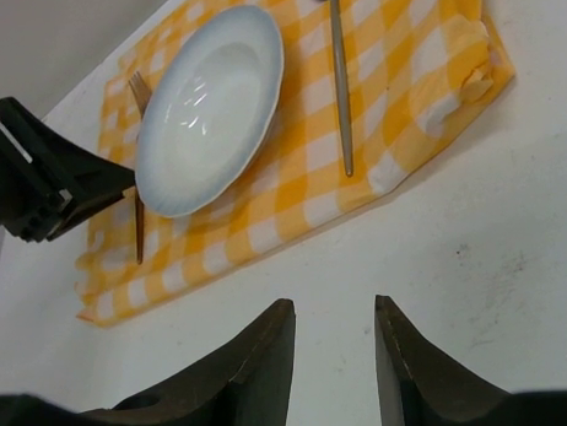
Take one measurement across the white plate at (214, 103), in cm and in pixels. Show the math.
Real span ≈ 17.6 cm
Opposite edges: (159, 214), (262, 10)
Span in the image = √((262 − 159)² + (214 − 10)²) = 229 px
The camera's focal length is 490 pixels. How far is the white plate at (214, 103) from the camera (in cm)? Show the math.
Depth = focal length × real span ÷ span in the image = 490 × 17.6 ÷ 229 = 37.7 cm
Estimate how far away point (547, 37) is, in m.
0.259
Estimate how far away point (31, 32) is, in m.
0.652
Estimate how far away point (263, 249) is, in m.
0.342
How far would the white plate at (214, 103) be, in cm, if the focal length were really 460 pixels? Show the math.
Depth = focal length × real span ÷ span in the image = 460 × 17.6 ÷ 229 = 35.4 cm
